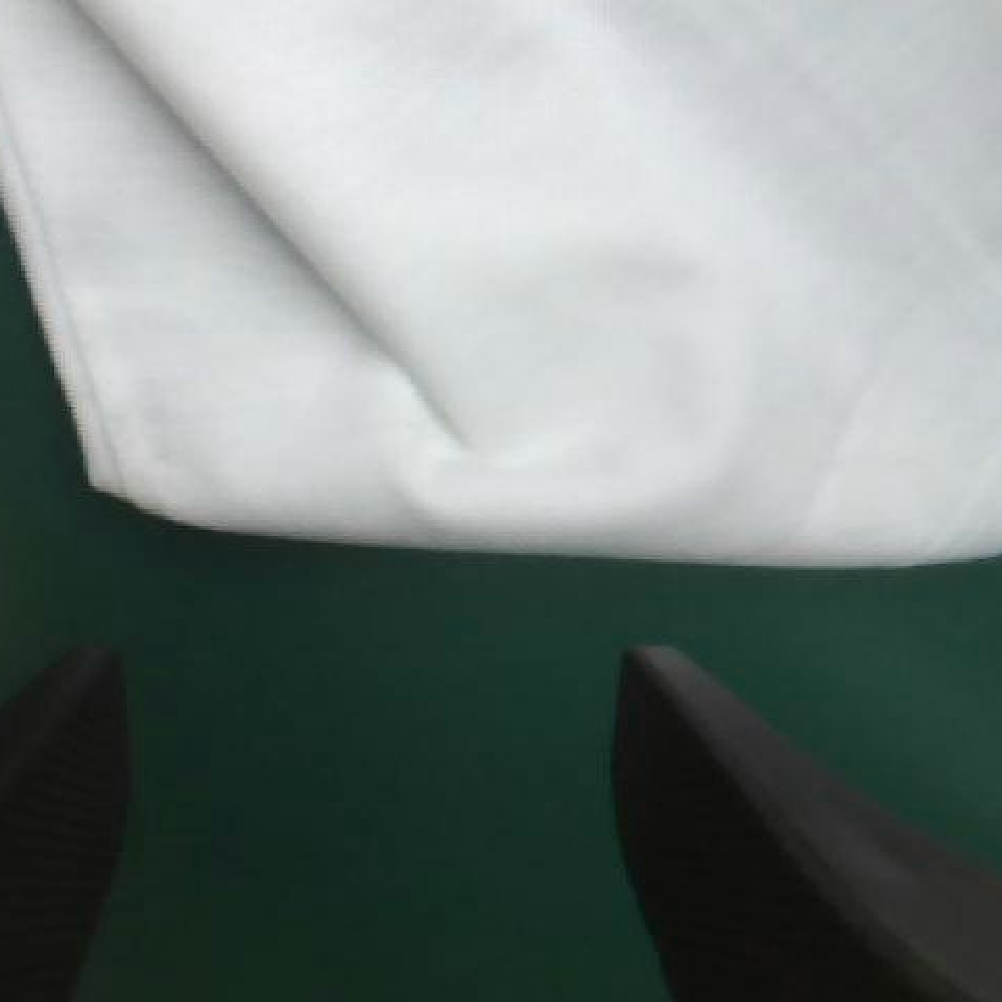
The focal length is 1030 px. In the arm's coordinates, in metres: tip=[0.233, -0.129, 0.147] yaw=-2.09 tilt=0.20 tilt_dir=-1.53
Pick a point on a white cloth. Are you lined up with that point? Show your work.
White cloth: at (673, 280)
Where the gripper would land: (319, 548)
Gap right in the picture ≈ 0.064 m
Gap up in the picture ≈ 0.042 m
Picture right, in the arm's axes = (cos(yaw), sin(yaw)) = (cos(-2.09), sin(-2.09)) = (-0.496, -0.868)
Picture up, in the arm's axes = (-sin(yaw), cos(yaw)) = (0.868, -0.496)
Move = gap right × picture right + gap up × picture up = 0.064 × (-0.496, -0.868) + 0.042 × (0.868, -0.496) = (0.005, -0.076) m
Target = tip + move = (0.233, -0.129) + (0.005, -0.076) = (0.238, -0.205) m
Length of the move = √(0.005² + (-0.076)²) = 0.076 m
Lined up (within 0.02 m)? 0.076 ≥ 0.02, so no
